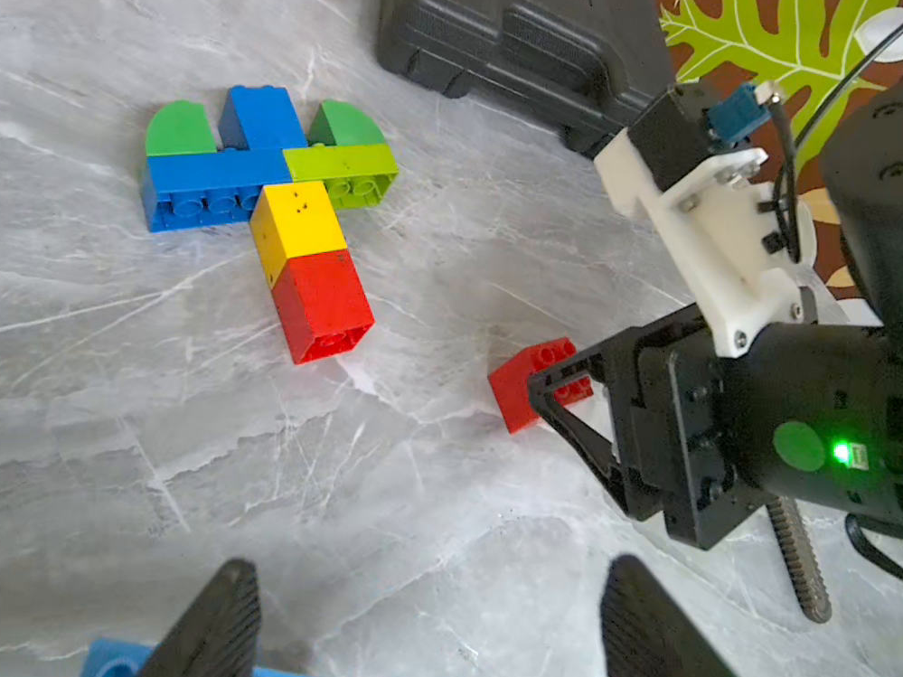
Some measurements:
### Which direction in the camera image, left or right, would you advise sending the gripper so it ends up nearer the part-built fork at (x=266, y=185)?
left

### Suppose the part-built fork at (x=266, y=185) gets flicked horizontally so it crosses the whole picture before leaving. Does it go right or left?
right

